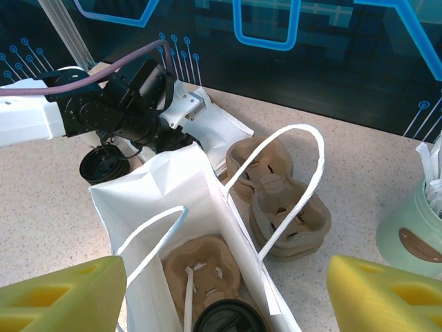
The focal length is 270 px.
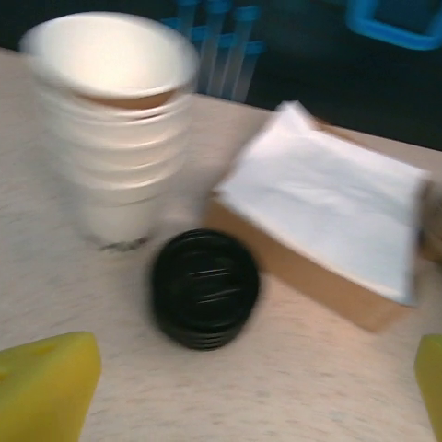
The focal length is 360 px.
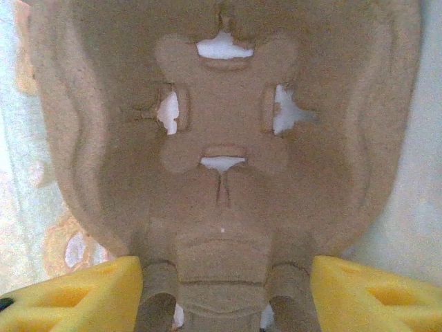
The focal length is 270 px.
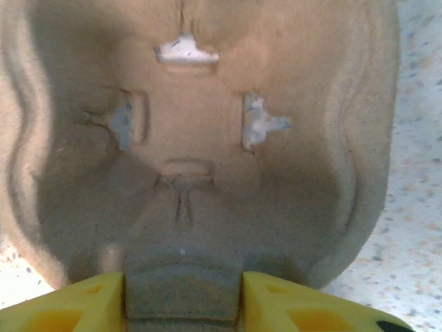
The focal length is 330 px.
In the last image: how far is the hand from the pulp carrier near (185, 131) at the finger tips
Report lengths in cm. It measures 5.6 cm.
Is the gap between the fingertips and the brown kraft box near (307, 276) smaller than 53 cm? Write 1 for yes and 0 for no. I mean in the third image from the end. 1
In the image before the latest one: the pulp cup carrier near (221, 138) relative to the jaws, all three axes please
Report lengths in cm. 0.2 cm left, 3.2 cm up and 4.4 cm forward, relative to the hand.
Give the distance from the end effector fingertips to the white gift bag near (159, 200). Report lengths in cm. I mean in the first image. The fingertips are 22.1 cm from the white gift bag near (159, 200).
